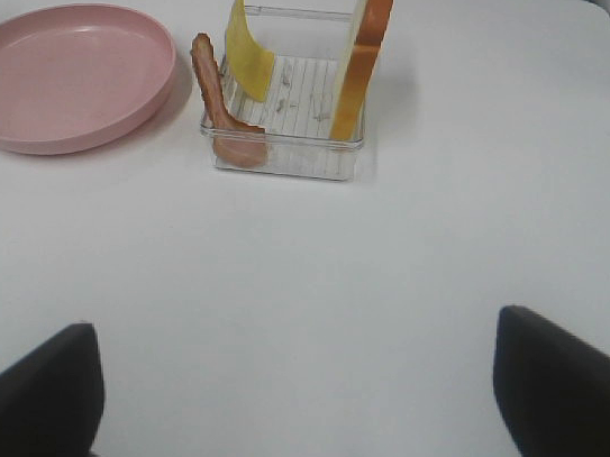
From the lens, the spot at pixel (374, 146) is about 51 centimeters away.
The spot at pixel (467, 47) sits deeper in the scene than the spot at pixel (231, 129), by 15 centimeters.
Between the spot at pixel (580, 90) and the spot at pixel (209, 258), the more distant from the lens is the spot at pixel (580, 90).
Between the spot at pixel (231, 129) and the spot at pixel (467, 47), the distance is 30 centimeters.
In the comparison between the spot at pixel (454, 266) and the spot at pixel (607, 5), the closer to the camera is the spot at pixel (454, 266).
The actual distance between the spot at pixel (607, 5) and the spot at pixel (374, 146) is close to 37 centimeters.
